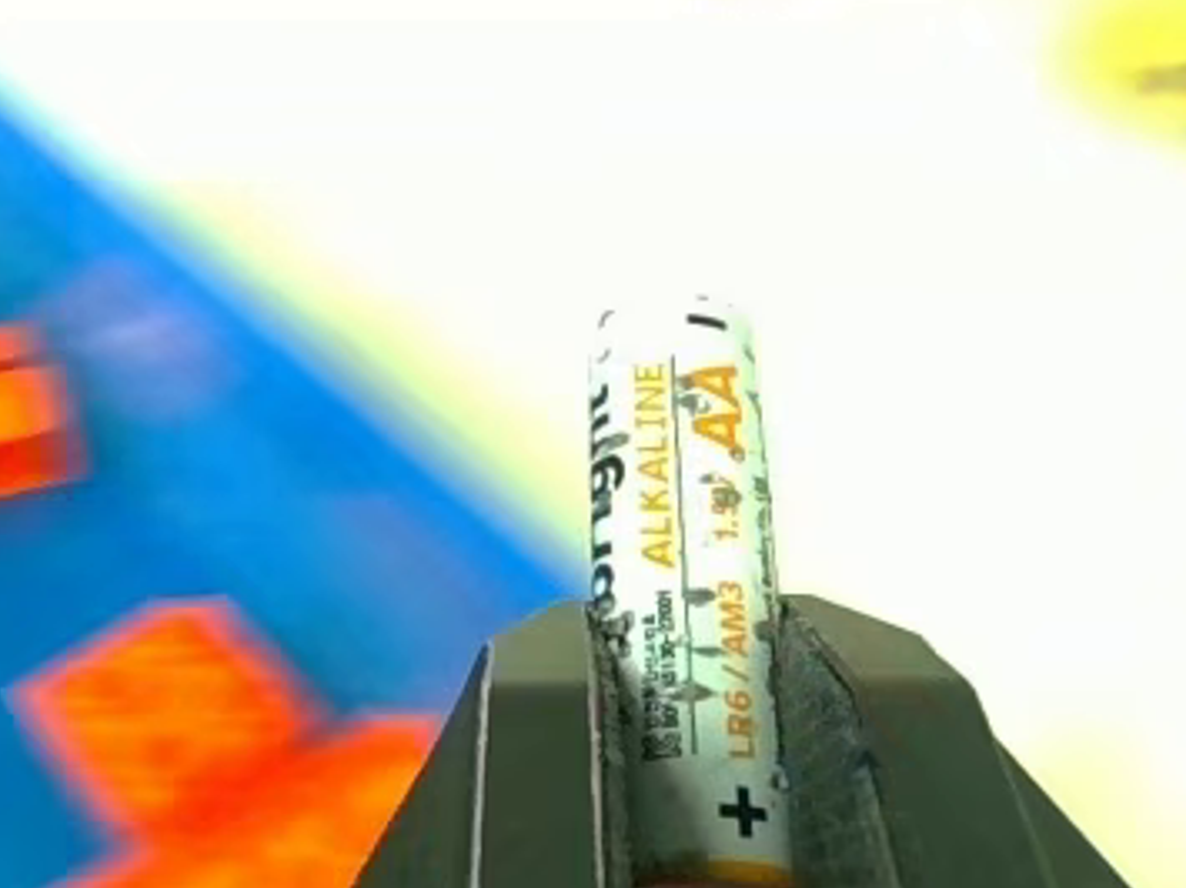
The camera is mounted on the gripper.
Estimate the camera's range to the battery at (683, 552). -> 0.10 m
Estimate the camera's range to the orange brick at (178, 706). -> 0.20 m
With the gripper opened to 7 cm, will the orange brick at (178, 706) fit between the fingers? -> yes
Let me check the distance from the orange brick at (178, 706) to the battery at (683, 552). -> 0.13 m
